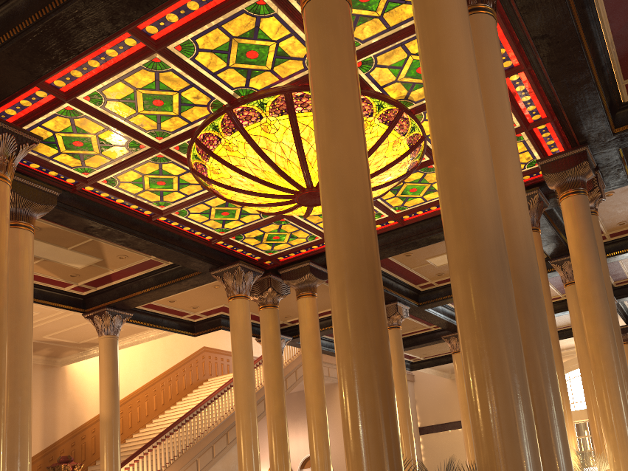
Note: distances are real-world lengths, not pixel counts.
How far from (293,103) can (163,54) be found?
137 cm

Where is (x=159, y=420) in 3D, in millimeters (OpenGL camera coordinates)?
(-4567, -5526, -19122)

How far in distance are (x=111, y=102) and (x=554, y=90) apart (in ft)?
15.4

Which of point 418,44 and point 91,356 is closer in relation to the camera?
point 418,44

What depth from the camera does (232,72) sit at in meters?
6.92

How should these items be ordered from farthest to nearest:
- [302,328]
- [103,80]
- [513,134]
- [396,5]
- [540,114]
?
1. [302,328]
2. [540,114]
3. [103,80]
4. [396,5]
5. [513,134]

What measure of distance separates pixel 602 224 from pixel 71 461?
10.9 metres

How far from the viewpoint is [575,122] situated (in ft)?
25.3

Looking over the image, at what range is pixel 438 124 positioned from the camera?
3.99 meters

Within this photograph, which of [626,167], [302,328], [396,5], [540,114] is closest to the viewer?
[396,5]

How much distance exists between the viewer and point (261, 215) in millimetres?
10012

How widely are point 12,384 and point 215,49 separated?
407cm

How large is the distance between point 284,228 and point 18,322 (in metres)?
4.34

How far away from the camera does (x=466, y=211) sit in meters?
3.70

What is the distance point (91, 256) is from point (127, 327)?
4.73 meters

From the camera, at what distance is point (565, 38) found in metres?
6.31

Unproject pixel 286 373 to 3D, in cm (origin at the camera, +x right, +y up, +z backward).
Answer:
(-79, -413, -1912)

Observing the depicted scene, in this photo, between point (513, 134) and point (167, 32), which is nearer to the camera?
point (513, 134)

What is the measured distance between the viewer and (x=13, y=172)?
7044 millimetres

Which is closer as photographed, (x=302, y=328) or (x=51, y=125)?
(x=51, y=125)

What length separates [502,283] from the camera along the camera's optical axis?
11.6ft

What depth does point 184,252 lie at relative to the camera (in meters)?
10.4

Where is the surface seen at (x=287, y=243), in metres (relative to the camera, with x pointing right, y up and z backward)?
(-0.44, -0.15, -11.10)
